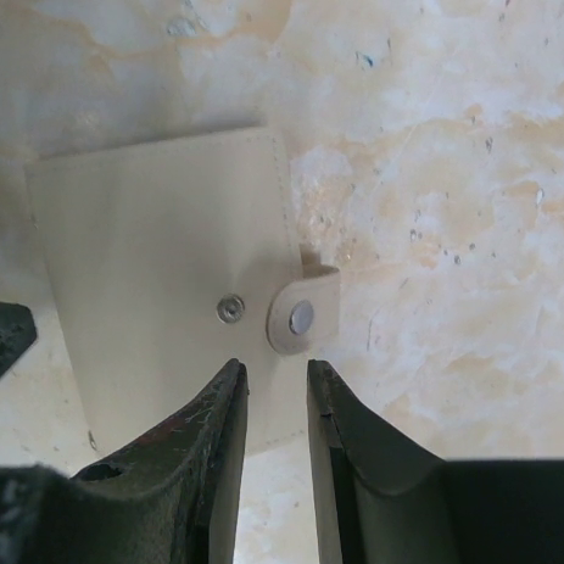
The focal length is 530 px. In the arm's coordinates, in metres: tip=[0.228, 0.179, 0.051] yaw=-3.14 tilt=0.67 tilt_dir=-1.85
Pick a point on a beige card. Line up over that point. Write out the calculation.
Beige card: at (161, 216)
Spot straight below the gripper: (264, 343)
Offset right in the picture ≈ -0.031 m
Offset up in the picture ≈ 0.041 m
Picture right, in the arm's axes = (cos(yaw), sin(yaw)) = (cos(-3.14), sin(-3.14)) = (-1.000, -0.002)
Picture up, in the arm's axes = (-sin(yaw), cos(yaw)) = (0.002, -1.000)
Move = offset right * picture right + offset up * picture up = -0.031 * (-1.000, -0.002) + 0.041 * (0.002, -1.000) = (0.031, -0.041) m
Target = tip + move = (0.228, 0.179) + (0.031, -0.041) = (0.259, 0.138) m
Length of the move = sqrt(0.031^2 + (-0.041)^2) = 0.051 m
Lined up already (within 0.02 m)? 0.051 >= 0.02, so no
